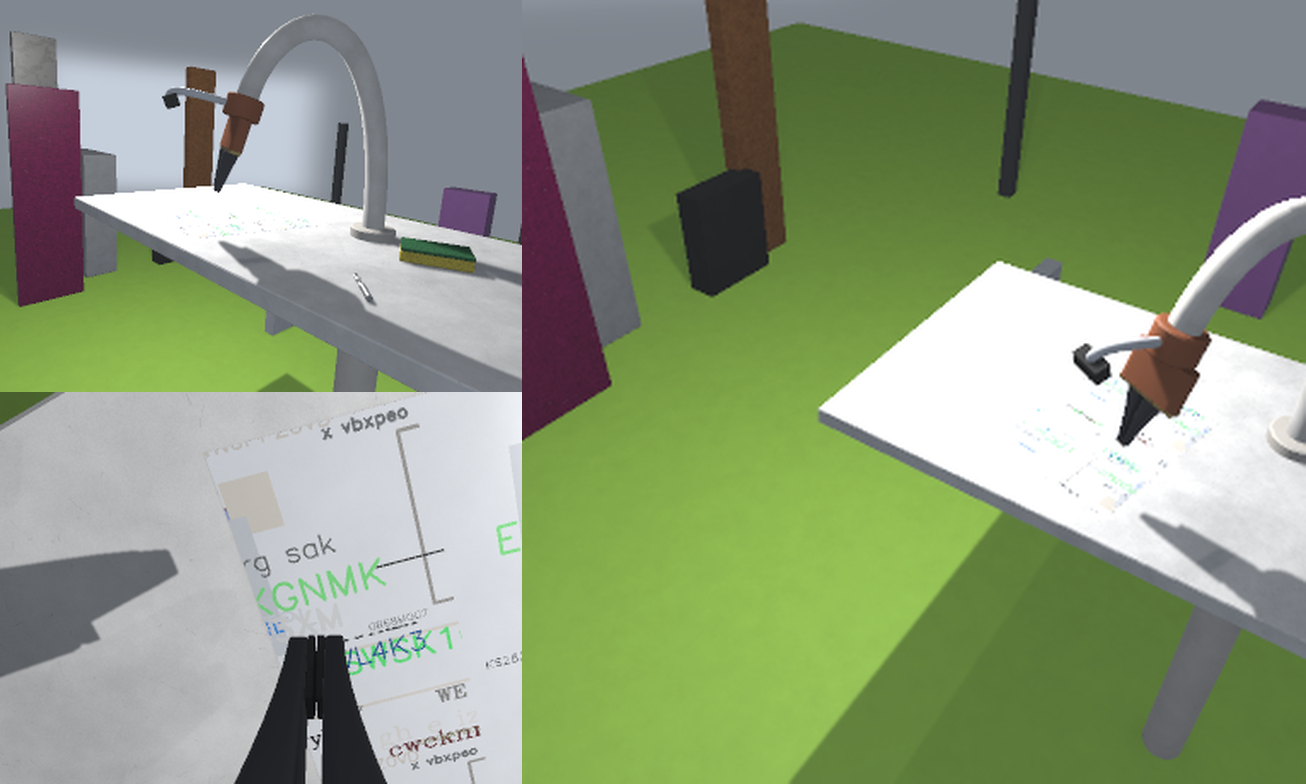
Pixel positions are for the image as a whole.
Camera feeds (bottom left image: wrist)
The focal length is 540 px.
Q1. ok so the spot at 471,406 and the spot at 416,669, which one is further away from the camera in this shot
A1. spot at 416,669

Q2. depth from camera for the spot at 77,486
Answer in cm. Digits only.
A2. 24.1

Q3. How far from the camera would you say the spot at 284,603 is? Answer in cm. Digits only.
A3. 25.2

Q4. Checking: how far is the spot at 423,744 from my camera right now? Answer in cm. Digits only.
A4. 27.6

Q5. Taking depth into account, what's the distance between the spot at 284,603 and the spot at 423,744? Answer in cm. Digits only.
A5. 10.9

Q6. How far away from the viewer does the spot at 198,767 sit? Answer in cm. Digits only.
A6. 29.3

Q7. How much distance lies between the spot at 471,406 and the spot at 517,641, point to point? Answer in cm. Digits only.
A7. 11.5

